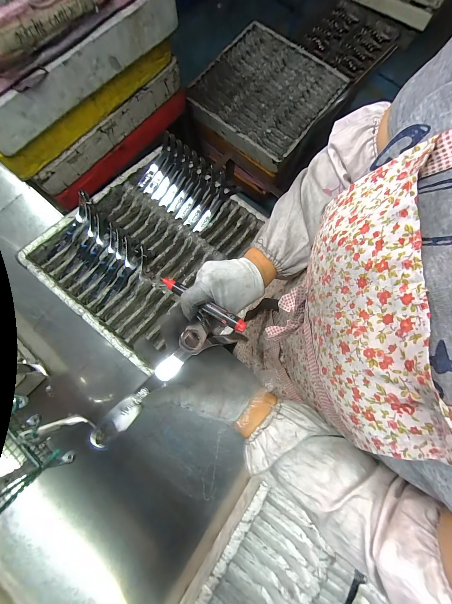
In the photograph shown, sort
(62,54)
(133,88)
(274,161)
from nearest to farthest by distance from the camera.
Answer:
(62,54) < (133,88) < (274,161)

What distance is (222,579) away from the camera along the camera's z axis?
1.679 ft

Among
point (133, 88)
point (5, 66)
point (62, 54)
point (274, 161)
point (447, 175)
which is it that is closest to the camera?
point (447, 175)

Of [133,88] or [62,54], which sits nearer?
[62,54]

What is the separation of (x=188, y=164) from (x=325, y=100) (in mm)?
749

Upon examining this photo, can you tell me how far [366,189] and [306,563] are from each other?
0.696m

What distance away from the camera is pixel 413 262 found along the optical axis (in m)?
0.150

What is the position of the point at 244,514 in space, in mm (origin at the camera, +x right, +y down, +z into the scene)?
(39, 448, 529)

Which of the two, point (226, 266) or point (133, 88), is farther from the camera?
point (133, 88)

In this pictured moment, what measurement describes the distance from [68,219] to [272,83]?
3.327 ft

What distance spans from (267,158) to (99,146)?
0.625 m

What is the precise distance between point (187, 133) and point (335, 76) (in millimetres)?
705

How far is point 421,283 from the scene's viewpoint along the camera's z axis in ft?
0.483

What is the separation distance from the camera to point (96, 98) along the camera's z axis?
0.619 meters

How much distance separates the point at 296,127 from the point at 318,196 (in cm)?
96.2

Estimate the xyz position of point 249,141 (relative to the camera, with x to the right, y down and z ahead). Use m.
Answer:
(0.094, -0.651, 1.019)

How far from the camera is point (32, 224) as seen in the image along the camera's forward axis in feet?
2.430

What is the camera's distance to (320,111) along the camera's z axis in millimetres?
1024

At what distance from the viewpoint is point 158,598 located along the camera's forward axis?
0.572 m

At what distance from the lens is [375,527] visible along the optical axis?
236 millimetres

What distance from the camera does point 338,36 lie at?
1.427 meters

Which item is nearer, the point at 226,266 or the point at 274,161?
the point at 226,266

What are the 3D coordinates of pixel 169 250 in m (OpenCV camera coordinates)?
(-0.159, -0.147, 0.709)
